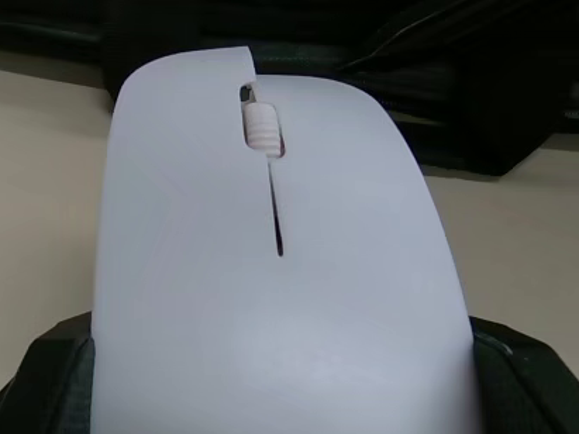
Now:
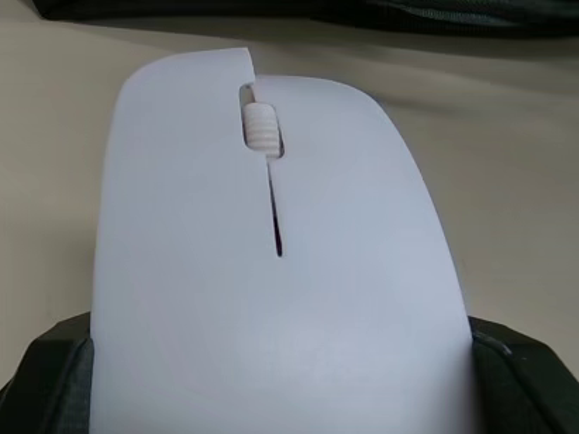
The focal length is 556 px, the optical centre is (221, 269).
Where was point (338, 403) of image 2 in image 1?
moved
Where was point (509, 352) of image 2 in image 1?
on the gripper
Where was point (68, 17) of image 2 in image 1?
hidden
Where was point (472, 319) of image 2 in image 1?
on the gripper
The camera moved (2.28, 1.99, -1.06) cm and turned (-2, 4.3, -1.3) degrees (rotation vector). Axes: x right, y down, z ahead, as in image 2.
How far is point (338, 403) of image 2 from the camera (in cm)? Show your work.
Match in image 1: it moved, so can't triangulate
Depth ≈ 7.3 cm
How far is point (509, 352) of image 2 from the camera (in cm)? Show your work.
Match in image 1: it moves with the camera, so can't triangulate
Depth ≈ 7.3 cm
